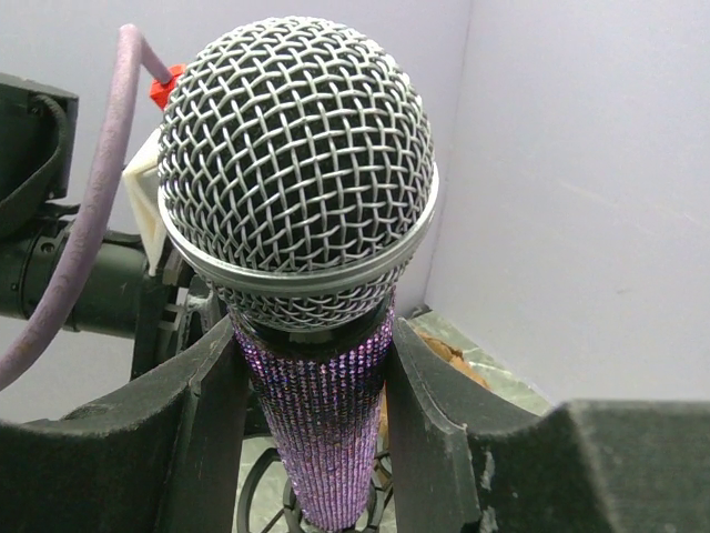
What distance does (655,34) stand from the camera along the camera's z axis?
1.643 feet

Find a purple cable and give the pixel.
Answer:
[85,222]

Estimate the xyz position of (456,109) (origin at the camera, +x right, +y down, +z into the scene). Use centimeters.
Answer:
(15.4, -23.9, 73.6)

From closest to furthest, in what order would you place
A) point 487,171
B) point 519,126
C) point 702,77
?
point 702,77, point 519,126, point 487,171

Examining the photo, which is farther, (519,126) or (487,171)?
(487,171)

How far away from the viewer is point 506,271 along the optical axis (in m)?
0.740

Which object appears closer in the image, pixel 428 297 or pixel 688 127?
pixel 688 127

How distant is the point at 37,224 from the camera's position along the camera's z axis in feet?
0.768

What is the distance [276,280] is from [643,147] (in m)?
0.579

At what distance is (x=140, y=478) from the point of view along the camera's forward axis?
0.205 ft

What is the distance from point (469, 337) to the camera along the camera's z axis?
83.5 centimetres

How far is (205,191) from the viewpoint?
75mm

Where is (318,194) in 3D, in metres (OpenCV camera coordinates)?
(-0.005, -0.011, 0.072)

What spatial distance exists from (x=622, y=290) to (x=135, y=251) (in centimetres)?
56.1

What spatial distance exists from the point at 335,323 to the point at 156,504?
4.2cm

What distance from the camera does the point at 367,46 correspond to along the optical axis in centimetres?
7.9

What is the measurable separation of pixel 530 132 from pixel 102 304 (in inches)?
22.78

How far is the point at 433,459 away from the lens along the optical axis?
0.240 ft
